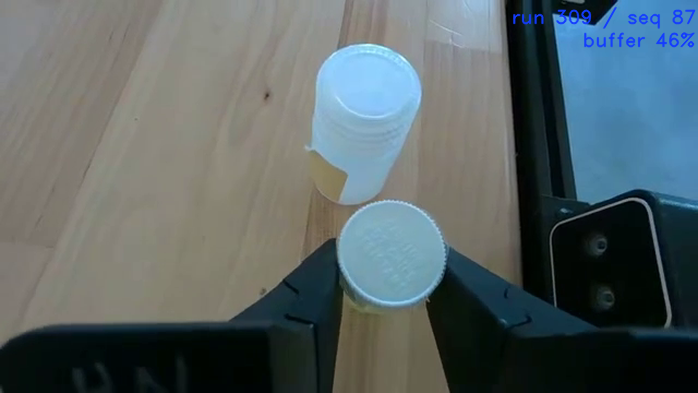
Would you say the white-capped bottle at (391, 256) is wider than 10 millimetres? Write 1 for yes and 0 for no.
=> 1
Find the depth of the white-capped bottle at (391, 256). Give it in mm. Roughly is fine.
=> About 87 millimetres.
